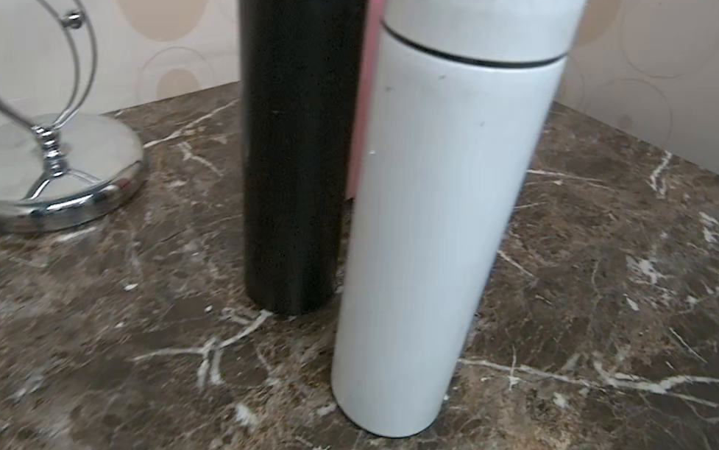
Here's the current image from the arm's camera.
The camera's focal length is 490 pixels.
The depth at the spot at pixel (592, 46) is 65.8 centimeters.
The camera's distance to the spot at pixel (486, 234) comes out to 19.4 centimeters.
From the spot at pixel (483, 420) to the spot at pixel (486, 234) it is 13.8 centimeters.
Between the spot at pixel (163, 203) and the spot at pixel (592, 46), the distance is 56.6 centimeters.
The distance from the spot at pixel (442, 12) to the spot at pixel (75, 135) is 38.2 centimeters.
